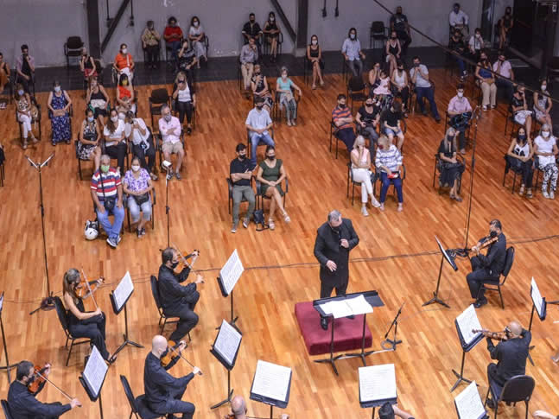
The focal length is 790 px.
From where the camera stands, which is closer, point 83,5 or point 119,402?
point 119,402

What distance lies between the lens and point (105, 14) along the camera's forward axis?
16.3m

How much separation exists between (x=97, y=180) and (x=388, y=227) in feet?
11.8

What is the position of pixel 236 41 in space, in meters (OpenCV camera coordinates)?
(-0.94, -3.66, 17.15)

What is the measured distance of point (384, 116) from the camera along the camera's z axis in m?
11.6

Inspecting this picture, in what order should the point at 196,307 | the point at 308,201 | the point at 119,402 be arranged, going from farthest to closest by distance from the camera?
1. the point at 308,201
2. the point at 196,307
3. the point at 119,402

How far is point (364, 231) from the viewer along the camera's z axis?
385 inches

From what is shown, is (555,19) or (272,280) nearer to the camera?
(272,280)

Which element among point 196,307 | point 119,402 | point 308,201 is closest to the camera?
point 119,402

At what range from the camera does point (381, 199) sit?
10.3 metres

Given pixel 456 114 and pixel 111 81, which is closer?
pixel 456 114

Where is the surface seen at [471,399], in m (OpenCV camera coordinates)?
(1.35, 1.34, 5.57)

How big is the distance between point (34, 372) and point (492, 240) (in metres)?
4.61

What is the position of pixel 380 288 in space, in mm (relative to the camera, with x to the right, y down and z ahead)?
(1096, 862, 8558)

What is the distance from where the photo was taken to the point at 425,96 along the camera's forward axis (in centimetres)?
1356

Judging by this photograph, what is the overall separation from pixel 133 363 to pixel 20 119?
19.7 ft

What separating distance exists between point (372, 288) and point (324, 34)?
33.1 feet

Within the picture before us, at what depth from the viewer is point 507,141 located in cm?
1264

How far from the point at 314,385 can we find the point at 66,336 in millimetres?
2392

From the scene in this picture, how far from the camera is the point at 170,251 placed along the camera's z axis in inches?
281

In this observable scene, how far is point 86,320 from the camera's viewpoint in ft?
23.3

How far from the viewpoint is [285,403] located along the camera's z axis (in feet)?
18.8

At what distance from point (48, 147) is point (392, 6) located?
28.9 ft
